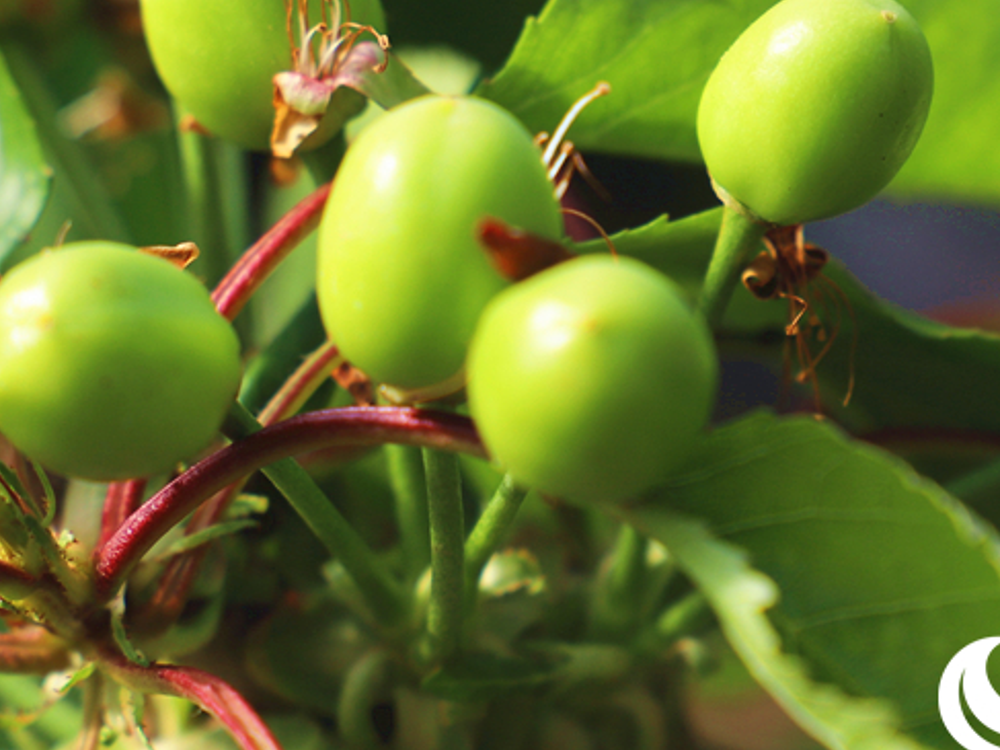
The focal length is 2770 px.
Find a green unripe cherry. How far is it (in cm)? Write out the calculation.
Pixel: (426, 233)
Opposite edges: (366, 372), (481, 101)
Size in pixels = √((481 - 366)² + (372 - 101)²) = 294 px
Real size ≈ 1.2 cm
Depth = focal length × real size / size in pixels = 2770 × 1.2 / 294 = 11.3 cm
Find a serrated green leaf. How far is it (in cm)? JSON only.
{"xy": [988, 31], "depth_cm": 15.2}
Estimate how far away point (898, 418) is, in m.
0.143
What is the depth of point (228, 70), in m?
0.128
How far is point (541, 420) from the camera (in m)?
0.109
